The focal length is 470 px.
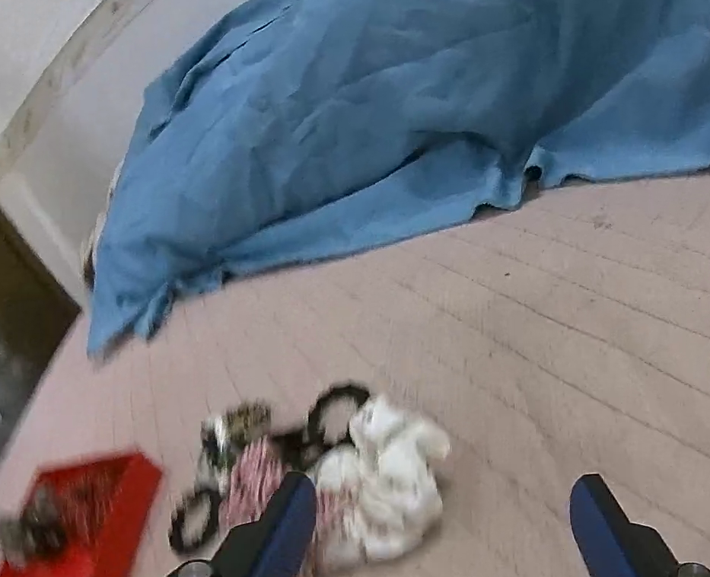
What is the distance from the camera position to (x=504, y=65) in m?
0.41

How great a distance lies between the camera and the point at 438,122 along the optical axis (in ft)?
1.47

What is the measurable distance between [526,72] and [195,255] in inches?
19.06

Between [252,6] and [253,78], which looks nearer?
[253,78]

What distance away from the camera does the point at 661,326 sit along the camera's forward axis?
23.1 centimetres

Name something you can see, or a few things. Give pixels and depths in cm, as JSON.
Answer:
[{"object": "white scrunchie", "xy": [393, 490], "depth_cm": 20.7}, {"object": "tray", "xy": [127, 509], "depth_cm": 32.1}]

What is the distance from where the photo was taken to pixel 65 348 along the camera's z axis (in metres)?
0.85

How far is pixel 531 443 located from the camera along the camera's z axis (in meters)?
0.22

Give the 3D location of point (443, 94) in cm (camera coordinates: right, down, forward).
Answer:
(8.0, -19.5, 43.3)

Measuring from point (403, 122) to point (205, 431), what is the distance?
1.131ft

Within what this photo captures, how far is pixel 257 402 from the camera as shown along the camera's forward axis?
0.38 meters

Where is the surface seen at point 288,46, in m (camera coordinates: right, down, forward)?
(-0.088, -0.286, 0.496)

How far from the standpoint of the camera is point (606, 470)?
0.615 ft

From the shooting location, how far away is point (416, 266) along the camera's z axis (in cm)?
41.5

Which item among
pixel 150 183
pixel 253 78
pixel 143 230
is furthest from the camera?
pixel 150 183

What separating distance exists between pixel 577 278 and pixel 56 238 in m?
1.44

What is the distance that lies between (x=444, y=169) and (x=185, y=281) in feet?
1.34

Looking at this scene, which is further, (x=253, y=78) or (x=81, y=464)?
(x=253, y=78)
